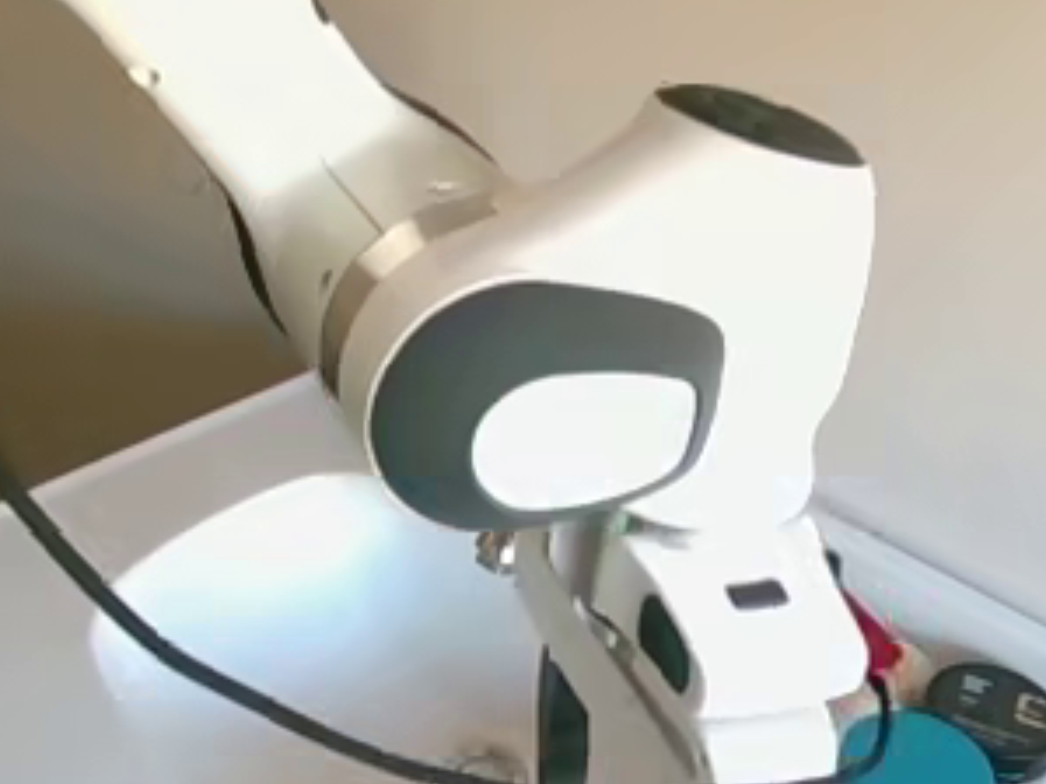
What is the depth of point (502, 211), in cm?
40.2
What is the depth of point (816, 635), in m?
0.45
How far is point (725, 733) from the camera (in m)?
0.44
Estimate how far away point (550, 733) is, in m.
0.61
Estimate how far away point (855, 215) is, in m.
0.41
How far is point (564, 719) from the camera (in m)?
0.60
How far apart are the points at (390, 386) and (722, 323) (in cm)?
10.3
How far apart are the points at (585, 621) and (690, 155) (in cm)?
21.5
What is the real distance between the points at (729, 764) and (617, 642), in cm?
9.3
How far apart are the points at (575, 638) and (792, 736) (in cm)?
12.7
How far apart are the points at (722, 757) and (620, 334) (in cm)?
14.9
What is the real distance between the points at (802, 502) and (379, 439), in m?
0.17
